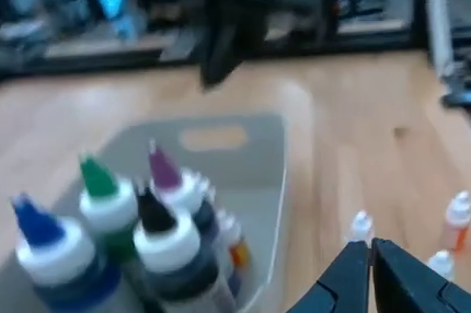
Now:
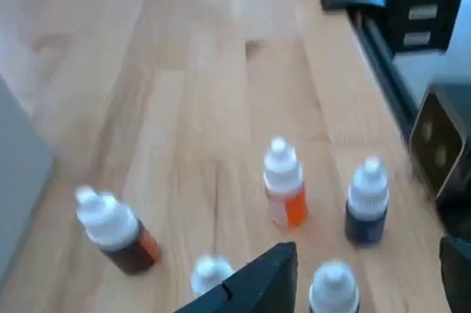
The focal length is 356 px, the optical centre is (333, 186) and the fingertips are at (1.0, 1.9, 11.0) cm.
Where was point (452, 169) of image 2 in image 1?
out of view
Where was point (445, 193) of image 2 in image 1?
out of view
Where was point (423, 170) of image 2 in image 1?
out of view
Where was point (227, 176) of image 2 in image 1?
[406, 217]
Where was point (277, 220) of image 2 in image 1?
[449, 244]
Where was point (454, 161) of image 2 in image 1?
out of view
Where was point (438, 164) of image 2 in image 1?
out of view
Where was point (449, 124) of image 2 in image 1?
out of view
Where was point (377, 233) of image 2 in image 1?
out of view
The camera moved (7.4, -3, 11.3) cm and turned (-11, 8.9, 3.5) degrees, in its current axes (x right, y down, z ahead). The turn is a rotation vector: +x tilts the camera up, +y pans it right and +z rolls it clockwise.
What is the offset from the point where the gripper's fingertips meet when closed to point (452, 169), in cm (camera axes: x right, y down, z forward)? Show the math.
In image 1: out of view, so can't triangulate
Depth ≈ 16.0 cm
Right of the camera = (x - centre x) * depth / focal length = (452 - 333) * 16.0 / 356 = 5.3 cm
Down from the camera = (y - centre y) * depth / focal length = (169 - 186) * 16.0 / 356 = -0.8 cm
From the fingertips = (right, down, depth) - fingertips = (5.3, -0.8, 16.0) - (1.0, 1.9, 11.0) = (4.3, -2.7, 5.0) cm
Is that point where the fingertips would close? no
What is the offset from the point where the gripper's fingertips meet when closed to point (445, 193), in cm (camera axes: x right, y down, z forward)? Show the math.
In image 1: out of view, so can't triangulate
Depth ≈ 17.1 cm
Right of the camera = (x - centre x) * depth / focal length = (445 - 333) * 17.1 / 356 = 5.4 cm
Down from the camera = (y - centre y) * depth / focal length = (193 - 186) * 17.1 / 356 = 0.3 cm
From the fingertips = (right, down, depth) - fingertips = (5.4, 0.3, 17.1) - (1.0, 1.9, 11.0) = (4.4, -1.6, 6.1) cm
Is that point where the fingertips would close? no
